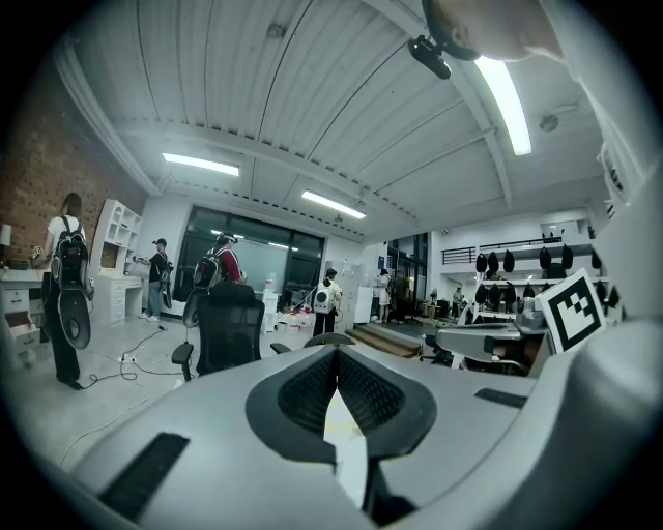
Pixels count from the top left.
<question>Camera-to-pixel <443, 186> range?</question>
<answer>Approx. 2.01 metres.</answer>
<question>Distance between pixel <404, 145> and pixel <462, 157> please</question>
<answer>Approx. 0.78 metres.</answer>
<question>Tell me if pixel <462, 157> is beyond 0.88 metres from the camera.</question>
<answer>Yep.</answer>
<question>Is pixel <413, 182> nearer than 5 metres to the camera or not?</question>
<answer>Yep.</answer>
<question>Quick one: depth of pixel <351, 273>?</question>
<answer>Approx. 4.00 metres.</answer>
<question>Range to pixel <221, 177>?</question>
<answer>Approx. 2.38 metres.</answer>
<question>Is the distance from the camera to pixel <440, 315> smaller than the distance from the camera to pixel <404, 145>?</question>
<answer>Nope.</answer>
